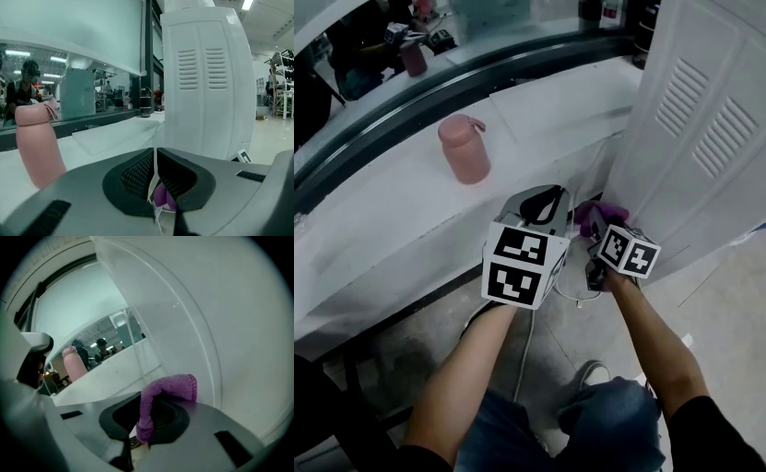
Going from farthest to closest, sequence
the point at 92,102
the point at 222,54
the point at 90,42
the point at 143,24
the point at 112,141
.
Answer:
the point at 143,24
the point at 92,102
the point at 90,42
the point at 112,141
the point at 222,54

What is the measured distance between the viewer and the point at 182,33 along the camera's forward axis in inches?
7.26

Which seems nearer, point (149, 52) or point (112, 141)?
point (112, 141)

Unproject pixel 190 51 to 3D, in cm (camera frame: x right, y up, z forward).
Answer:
(12.1, 18.4, 19.3)

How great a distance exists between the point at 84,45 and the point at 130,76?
603 millimetres

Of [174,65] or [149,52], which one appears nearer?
[174,65]

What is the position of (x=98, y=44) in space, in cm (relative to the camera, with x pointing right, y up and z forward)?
(-31.2, 44.3, 41.5)

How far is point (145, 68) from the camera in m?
0.848

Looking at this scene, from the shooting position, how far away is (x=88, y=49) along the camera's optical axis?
0.366m

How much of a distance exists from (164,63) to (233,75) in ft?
0.655

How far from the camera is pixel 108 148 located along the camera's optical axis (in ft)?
0.838

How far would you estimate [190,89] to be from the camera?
0.720 feet

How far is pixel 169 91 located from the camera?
24.4 centimetres

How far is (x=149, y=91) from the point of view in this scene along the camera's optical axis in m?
0.687

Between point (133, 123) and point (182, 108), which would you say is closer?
point (182, 108)

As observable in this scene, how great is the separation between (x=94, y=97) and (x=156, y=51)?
3.784 ft

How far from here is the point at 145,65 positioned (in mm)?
843

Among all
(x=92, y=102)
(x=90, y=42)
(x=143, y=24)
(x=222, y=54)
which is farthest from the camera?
(x=143, y=24)

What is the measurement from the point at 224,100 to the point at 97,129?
486 millimetres

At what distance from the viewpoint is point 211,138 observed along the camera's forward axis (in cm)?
21.5

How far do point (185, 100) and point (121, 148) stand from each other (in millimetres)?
230

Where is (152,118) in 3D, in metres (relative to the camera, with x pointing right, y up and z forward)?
(0.039, -0.005, 0.688)

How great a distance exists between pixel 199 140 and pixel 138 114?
24.01 inches
